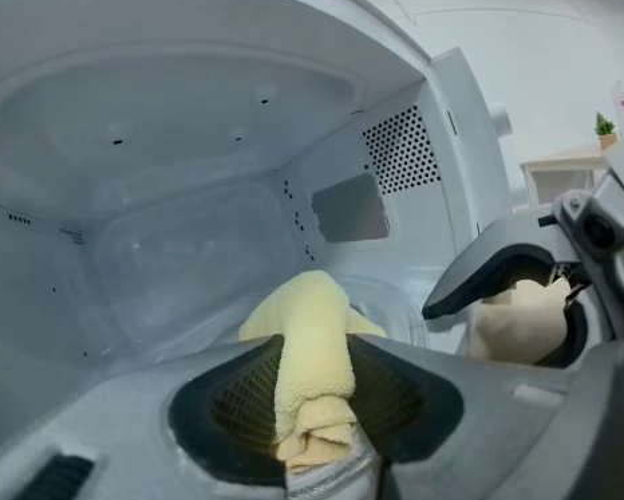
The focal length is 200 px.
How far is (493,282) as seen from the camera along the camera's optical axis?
104mm

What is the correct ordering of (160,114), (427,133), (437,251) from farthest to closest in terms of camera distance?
(437,251)
(427,133)
(160,114)

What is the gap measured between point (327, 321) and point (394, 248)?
0.433ft

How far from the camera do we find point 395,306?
161mm

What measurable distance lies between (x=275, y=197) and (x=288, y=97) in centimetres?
19.3

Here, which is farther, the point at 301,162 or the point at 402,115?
the point at 301,162

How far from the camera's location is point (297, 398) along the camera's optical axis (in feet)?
0.25

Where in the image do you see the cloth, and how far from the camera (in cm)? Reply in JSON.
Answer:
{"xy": [314, 355], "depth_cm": 8.2}

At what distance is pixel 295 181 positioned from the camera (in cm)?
27.6

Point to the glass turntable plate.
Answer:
(401,304)

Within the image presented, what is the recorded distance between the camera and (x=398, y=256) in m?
0.20

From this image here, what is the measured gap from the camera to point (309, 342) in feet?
0.29

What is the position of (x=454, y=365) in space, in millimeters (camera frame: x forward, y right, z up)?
(52, 45, -37)

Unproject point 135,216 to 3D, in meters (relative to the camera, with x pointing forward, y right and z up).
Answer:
(0.198, -0.214, 0.038)

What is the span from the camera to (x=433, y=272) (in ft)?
0.57

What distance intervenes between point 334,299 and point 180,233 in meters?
0.23

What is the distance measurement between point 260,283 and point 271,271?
0.086 feet

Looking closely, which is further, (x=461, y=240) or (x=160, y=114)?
(x=461, y=240)

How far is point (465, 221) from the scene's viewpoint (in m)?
0.14
